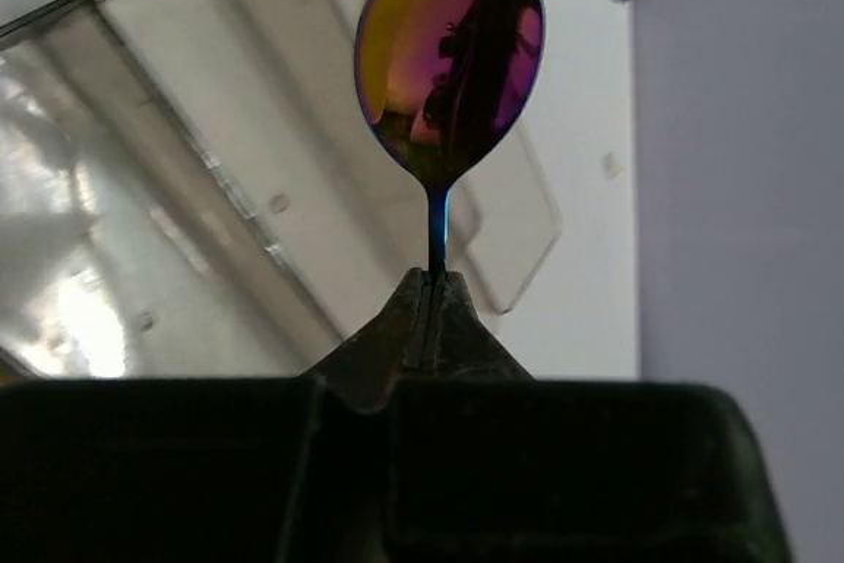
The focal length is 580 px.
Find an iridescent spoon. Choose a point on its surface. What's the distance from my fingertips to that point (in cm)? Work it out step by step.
Where the fingertips would meet: pixel (436, 282), depth ≈ 14.9 cm
Iridescent spoon: pixel (449, 28), depth ≈ 12.1 cm
Forward = object depth - fingertip depth = 12.1 - 14.9 = -2.8 cm
Right of the fingertips ≈ 0.4 cm
Down from the fingertips ≈ -5.6 cm
Straight-line distance = √(forward² + right² + down²) = √((-2.8)² + 0.4² + (-5.6)²) = 6.3 cm
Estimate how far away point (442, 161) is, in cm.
13.0
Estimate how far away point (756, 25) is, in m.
0.493
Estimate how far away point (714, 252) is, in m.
0.553
